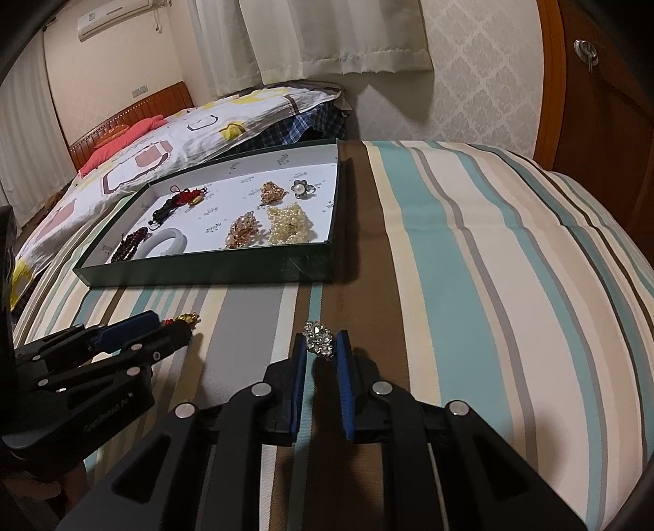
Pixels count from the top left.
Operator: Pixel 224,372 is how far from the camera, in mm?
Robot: 137 mm
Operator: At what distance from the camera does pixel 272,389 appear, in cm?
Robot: 7.4 cm
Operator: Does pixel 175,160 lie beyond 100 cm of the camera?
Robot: No
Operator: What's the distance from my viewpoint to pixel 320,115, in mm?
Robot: 758 mm
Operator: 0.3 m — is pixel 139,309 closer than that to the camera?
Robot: Yes
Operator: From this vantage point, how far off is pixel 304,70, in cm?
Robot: 68.0 cm
